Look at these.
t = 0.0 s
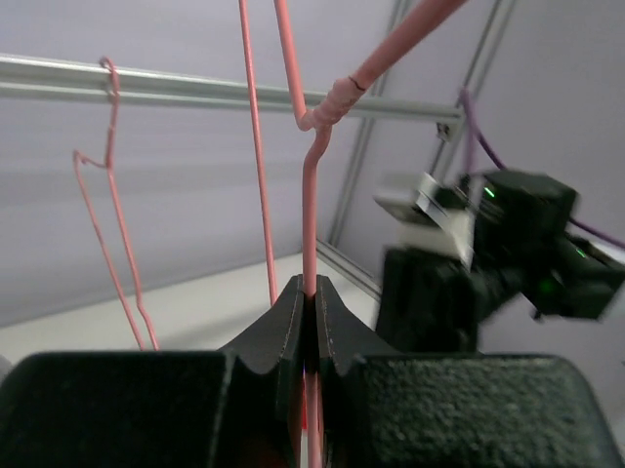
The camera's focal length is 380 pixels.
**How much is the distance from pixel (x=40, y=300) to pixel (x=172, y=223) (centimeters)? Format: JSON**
{"answer_cm": 28.8}

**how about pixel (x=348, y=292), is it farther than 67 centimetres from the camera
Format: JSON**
{"answer": true}

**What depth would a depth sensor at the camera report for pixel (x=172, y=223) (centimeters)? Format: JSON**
{"answer_cm": 84.7}

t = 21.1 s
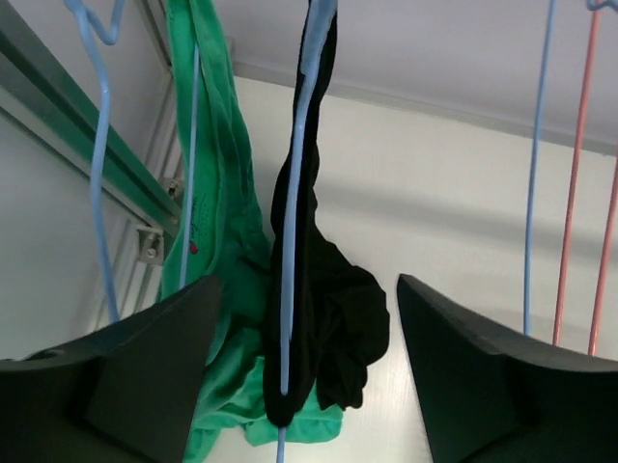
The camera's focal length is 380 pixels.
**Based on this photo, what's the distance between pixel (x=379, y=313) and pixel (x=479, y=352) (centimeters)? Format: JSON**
{"answer_cm": 43.4}

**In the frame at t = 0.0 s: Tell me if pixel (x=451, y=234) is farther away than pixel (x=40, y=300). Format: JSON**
{"answer": false}

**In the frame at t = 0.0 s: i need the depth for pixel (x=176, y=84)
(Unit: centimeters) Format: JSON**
{"answer_cm": 39.4}

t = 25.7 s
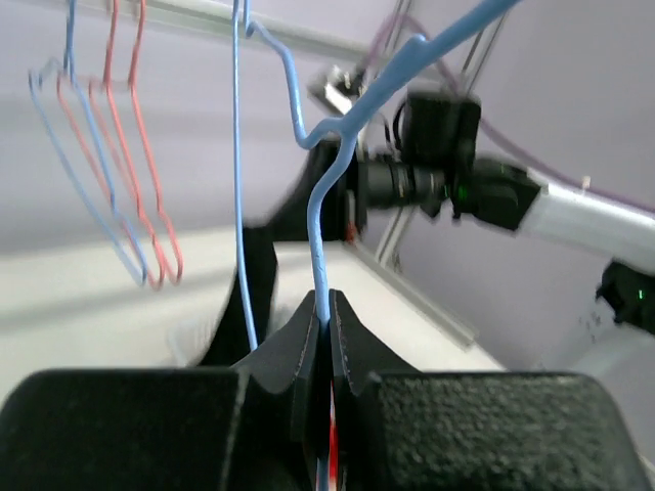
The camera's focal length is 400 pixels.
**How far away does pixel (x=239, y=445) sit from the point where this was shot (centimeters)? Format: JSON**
{"answer_cm": 3.7}

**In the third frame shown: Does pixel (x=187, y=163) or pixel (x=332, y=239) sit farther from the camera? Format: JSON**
{"answer": "pixel (x=187, y=163)"}

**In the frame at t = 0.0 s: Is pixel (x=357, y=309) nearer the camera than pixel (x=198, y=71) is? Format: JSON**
{"answer": false}

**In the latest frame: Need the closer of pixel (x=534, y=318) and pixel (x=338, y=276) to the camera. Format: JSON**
{"answer": "pixel (x=534, y=318)"}

